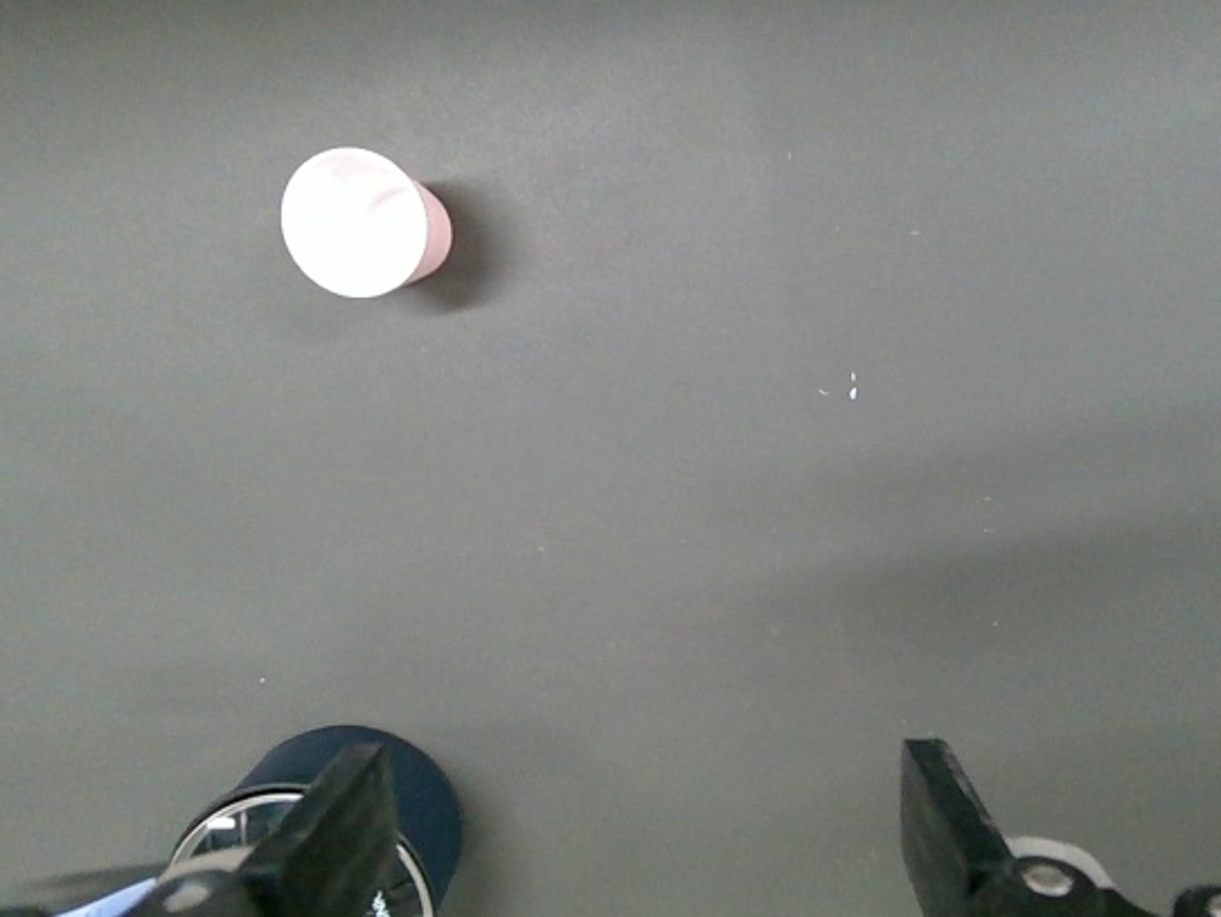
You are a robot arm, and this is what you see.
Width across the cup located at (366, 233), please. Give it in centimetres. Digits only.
8

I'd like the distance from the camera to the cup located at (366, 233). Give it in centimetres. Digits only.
48

